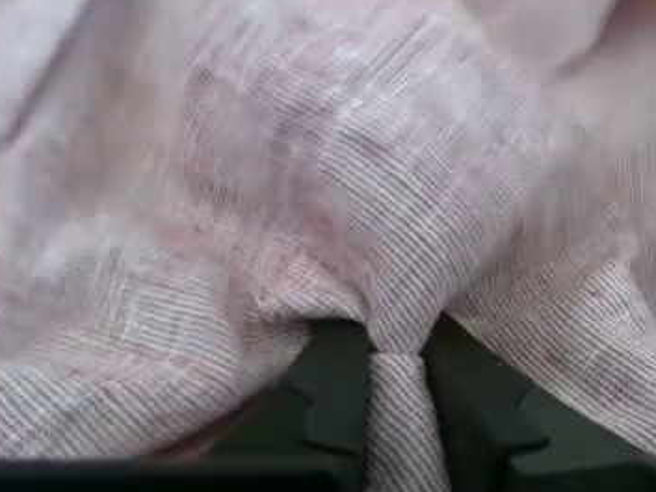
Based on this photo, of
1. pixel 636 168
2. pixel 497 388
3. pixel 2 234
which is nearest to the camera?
pixel 497 388

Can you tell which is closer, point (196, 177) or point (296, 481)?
point (296, 481)

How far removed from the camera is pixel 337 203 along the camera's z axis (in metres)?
0.100

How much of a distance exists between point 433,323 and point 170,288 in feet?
0.166

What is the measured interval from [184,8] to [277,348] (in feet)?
0.249

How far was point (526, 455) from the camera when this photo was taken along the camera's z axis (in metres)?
0.059

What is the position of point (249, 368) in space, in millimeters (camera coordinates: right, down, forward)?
(-13, 20, 102)

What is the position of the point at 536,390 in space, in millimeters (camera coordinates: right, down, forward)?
(25, 17, 73)

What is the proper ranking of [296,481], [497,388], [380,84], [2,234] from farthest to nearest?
[2,234] > [380,84] > [497,388] > [296,481]

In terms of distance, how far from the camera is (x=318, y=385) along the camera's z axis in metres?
0.075

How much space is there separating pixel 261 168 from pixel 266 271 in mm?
20

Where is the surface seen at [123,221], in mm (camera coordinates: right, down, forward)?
(-43, -5, 126)

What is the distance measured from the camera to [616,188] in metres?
0.156

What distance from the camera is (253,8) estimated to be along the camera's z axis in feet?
0.396

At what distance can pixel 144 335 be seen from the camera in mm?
111

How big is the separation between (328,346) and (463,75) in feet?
0.185

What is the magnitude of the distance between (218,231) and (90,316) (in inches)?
1.16

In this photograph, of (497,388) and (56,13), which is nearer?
(497,388)

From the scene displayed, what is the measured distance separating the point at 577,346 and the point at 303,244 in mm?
49

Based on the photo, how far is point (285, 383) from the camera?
0.248ft

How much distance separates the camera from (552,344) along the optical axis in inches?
4.04

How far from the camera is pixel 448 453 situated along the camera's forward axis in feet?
0.261

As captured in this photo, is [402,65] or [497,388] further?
[402,65]
